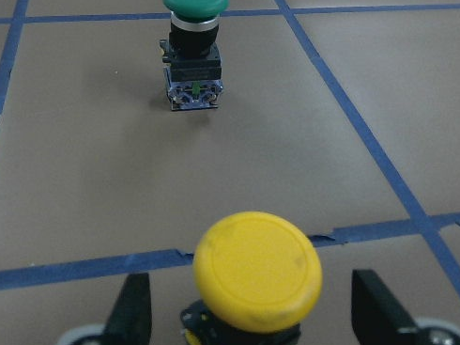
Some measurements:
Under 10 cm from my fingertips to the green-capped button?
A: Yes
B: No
B: No
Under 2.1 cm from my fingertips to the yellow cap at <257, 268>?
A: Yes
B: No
B: No
